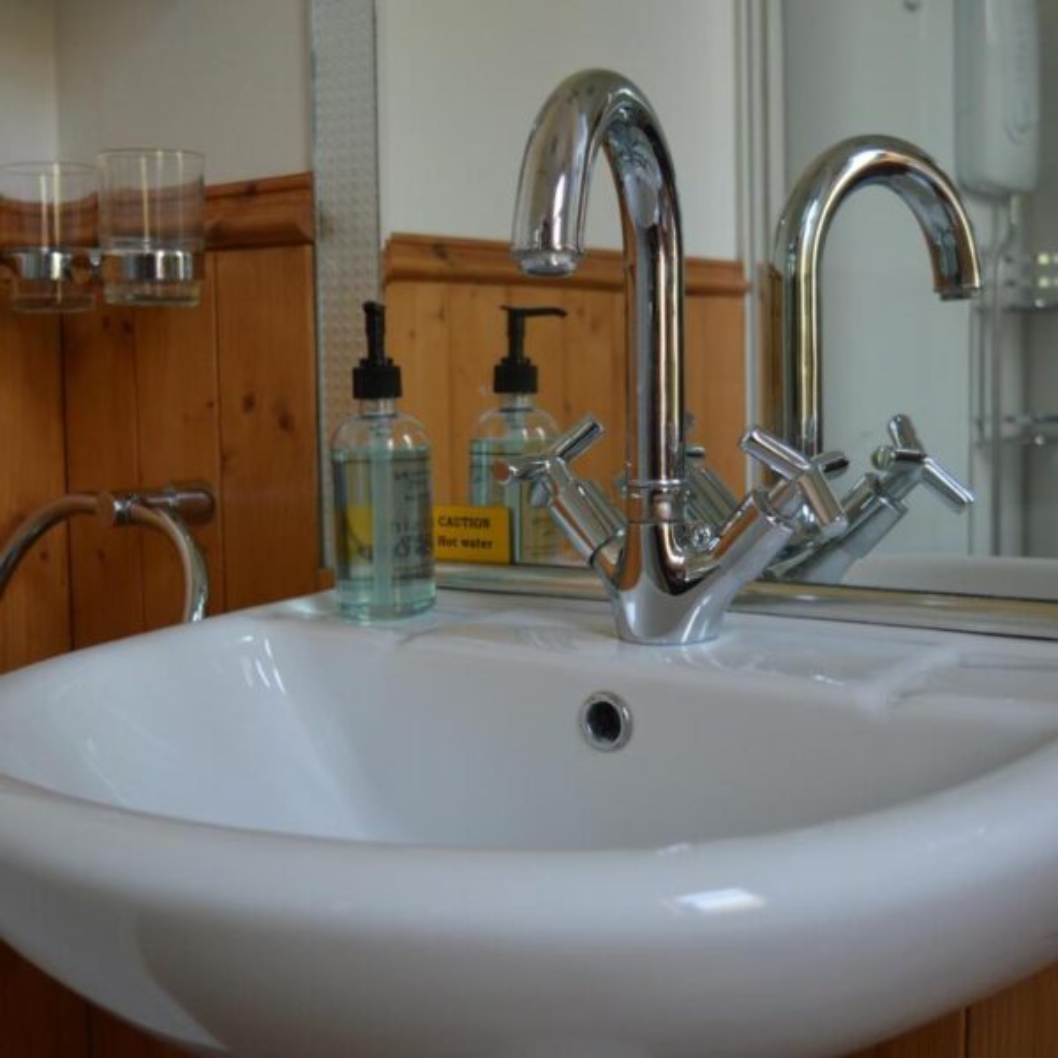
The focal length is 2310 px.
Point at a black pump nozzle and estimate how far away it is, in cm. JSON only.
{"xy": [376, 360], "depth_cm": 136.5}
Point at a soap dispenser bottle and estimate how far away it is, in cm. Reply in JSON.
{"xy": [381, 492], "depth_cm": 136.1}
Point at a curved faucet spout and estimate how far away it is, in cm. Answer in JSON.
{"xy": [646, 251], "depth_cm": 124.6}
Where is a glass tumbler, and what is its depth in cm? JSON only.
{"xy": [150, 224], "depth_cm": 153.4}
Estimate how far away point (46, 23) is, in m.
1.693
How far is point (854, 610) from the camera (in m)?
1.306
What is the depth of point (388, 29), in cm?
149.3
